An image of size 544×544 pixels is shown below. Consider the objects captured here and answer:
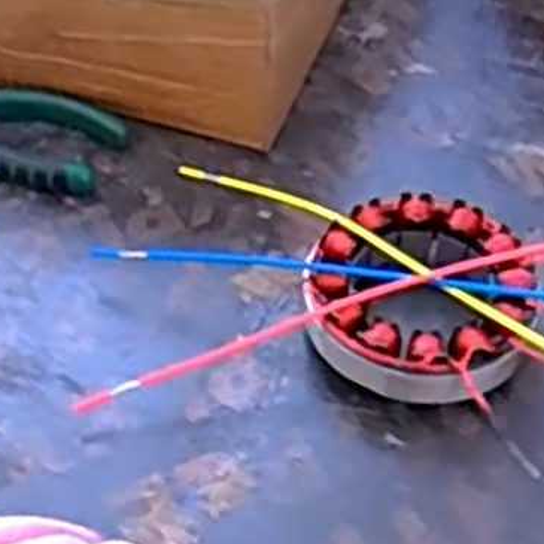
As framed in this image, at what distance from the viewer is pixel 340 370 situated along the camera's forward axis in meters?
0.422

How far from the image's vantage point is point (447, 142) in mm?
523

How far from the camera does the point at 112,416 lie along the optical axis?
424mm

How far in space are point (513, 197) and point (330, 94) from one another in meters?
0.105

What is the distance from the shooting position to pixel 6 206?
1.620ft

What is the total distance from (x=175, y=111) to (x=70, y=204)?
0.217 ft

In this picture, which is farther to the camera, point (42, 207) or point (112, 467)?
point (42, 207)

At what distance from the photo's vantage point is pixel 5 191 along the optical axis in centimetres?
50.0

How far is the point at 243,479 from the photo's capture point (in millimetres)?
406

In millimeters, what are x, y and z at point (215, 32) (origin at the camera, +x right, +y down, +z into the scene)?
(-24, -102, 469)

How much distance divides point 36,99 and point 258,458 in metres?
0.212

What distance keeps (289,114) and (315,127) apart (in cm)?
1.4

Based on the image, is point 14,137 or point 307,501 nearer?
point 307,501

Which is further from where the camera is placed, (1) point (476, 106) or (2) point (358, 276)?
(1) point (476, 106)

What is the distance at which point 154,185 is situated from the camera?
1.641 feet

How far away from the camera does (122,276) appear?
1.524 ft

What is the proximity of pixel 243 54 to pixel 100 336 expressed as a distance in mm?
134

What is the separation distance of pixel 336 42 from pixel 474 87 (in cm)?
7.5

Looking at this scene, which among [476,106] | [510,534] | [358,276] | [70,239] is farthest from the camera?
[476,106]

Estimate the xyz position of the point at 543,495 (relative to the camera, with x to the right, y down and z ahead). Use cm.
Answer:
(9.3, 7.6, 40.1)

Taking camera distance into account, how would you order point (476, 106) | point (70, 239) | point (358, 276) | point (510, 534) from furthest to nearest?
point (476, 106) > point (70, 239) > point (358, 276) > point (510, 534)

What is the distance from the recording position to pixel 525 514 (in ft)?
1.300

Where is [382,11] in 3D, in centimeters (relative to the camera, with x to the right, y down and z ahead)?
(5.9, -13.9, 59.2)
